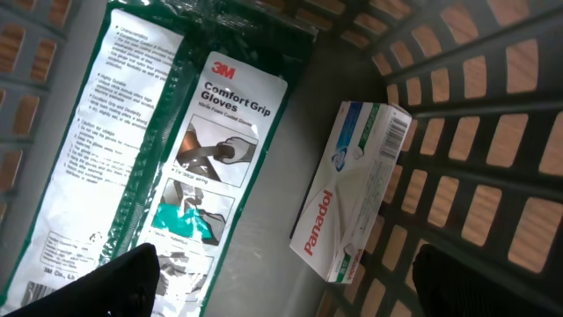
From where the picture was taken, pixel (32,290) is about 0.200m away.
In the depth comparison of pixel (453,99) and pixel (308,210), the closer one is pixel (453,99).
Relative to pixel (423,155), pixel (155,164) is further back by 0.030m.
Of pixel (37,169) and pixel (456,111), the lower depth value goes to pixel (456,111).
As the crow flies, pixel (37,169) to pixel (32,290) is 0.087m.
